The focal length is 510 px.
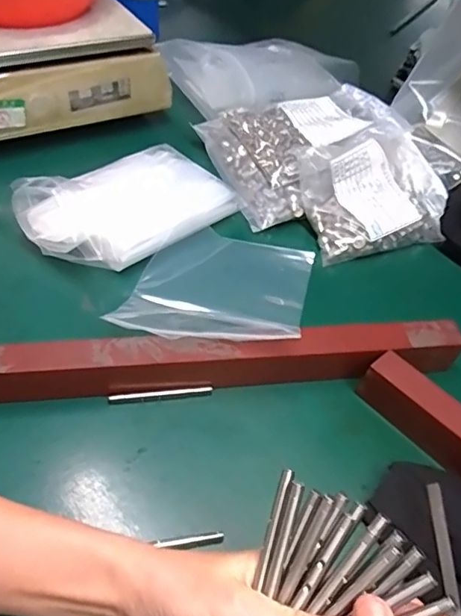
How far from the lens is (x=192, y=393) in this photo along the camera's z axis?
1.273 feet

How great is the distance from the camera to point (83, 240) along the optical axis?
0.45 metres

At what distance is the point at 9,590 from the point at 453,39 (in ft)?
2.28

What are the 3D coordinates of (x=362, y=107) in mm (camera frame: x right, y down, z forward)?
(149, -226, 600)

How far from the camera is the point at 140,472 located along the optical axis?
34.1cm

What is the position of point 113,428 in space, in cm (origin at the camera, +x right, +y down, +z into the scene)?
(-8.6, 8.7, 35.9)

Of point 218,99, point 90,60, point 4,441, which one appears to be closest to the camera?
point 4,441

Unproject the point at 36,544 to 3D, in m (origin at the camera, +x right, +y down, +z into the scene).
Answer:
(-0.101, 0.123, 0.251)

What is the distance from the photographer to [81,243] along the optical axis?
445 millimetres

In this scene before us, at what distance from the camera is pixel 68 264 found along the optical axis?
0.47 m

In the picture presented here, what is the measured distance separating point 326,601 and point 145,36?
0.57m

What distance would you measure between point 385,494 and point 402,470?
0.068 ft

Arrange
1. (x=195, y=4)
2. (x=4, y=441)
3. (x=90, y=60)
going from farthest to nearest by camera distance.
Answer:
(x=195, y=4)
(x=90, y=60)
(x=4, y=441)

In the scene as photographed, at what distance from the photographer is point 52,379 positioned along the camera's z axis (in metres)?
0.35

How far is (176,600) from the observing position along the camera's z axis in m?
0.23

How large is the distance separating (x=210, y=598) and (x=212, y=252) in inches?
13.23

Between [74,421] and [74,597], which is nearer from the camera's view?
[74,597]

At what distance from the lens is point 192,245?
503mm

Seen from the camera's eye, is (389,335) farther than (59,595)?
Yes

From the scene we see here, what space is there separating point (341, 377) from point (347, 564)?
20.5 cm

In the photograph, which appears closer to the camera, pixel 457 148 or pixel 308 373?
pixel 308 373

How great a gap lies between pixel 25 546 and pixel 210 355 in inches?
6.94

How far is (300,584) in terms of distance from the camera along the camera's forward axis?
0.23 meters
